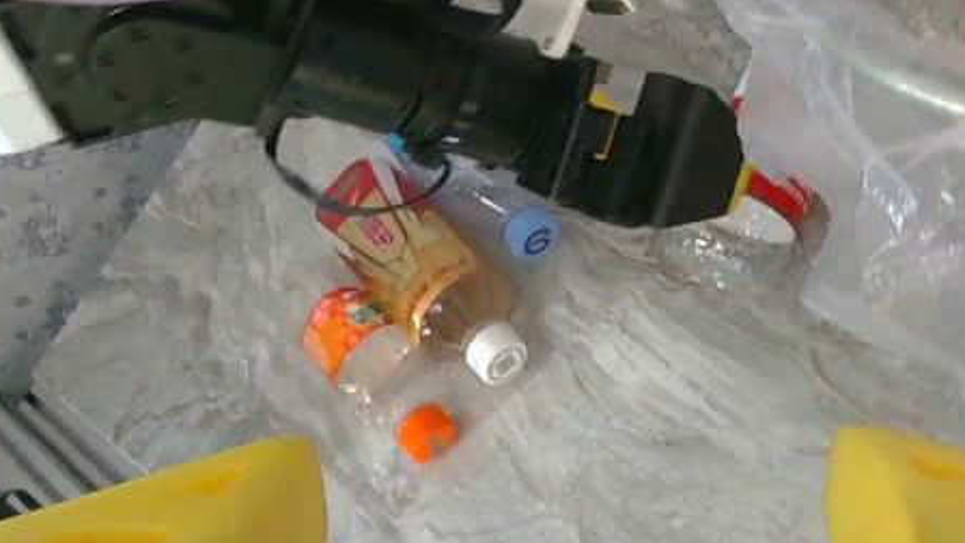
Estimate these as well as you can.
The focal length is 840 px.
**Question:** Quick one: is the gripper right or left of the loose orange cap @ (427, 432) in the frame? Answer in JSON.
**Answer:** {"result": "right"}

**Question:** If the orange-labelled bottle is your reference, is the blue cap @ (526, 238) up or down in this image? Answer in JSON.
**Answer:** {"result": "up"}

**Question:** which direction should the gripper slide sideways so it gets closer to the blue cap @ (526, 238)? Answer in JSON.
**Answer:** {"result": "left"}

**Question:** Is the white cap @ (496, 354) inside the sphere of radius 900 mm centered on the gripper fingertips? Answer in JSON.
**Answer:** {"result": true}

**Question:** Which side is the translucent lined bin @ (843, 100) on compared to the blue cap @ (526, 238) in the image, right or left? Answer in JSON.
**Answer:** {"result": "right"}

